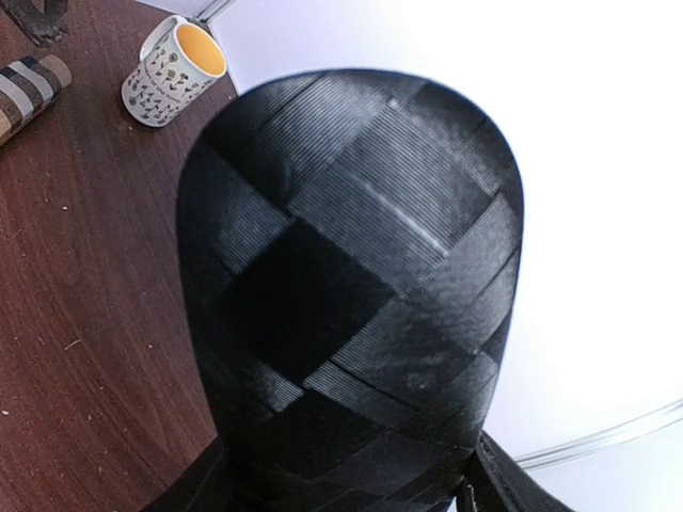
Pixel <111, 198> appears at a camera distance of 329 millimetres.
The actual distance between pixel <488, 60> and pixel <346, 38> is close to 255 millimetres.
Pixel <488, 60> lies at roughly 518 millimetres from the camera.
Pixel <346, 38> is at a depth of 580 millimetres.
Along the camera's viewing axis, pixel <74, 274> is 266 millimetres out.
